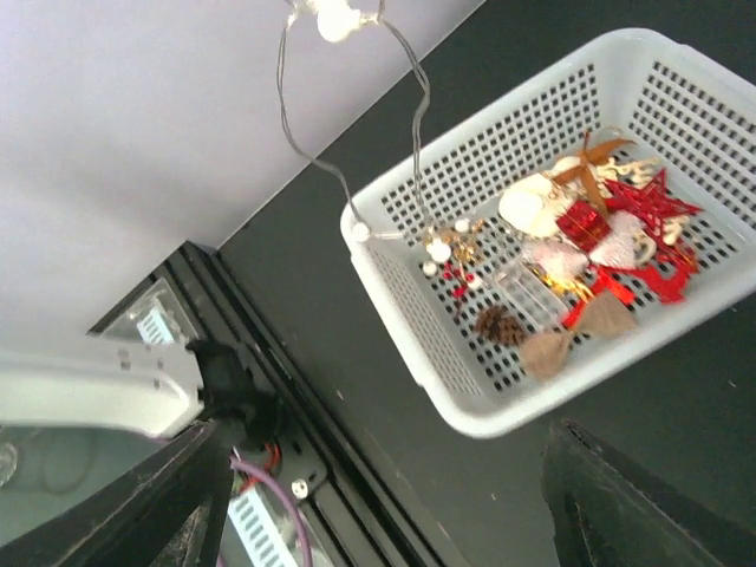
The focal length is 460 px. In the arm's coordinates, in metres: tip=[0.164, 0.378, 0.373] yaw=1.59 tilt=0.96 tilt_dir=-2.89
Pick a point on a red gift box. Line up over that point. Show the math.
Red gift box: at (584, 225)
Where the gripper would land: (519, 500)
Gap right in the image ≈ 0.093 m
Gap up in the image ≈ 0.229 m
Image right, in the arm's axes = (cos(yaw), sin(yaw)) = (cos(1.59), sin(1.59)) = (-0.019, 1.000)
Image up, in the arm's axes = (-sin(yaw), cos(yaw)) = (-1.000, -0.019)
Move = gap right × image right + gap up × image up = 0.093 × (-0.019, 1.000) + 0.229 × (-1.000, -0.019) = (-0.231, 0.089) m
Target = tip + move = (0.164, 0.378) + (-0.231, 0.089) = (-0.067, 0.467) m
Length of the move = √((-0.231)² + 0.089²) = 0.248 m
Lined up to begin with (within 0.02 m)? 0.248 ≥ 0.02, so no
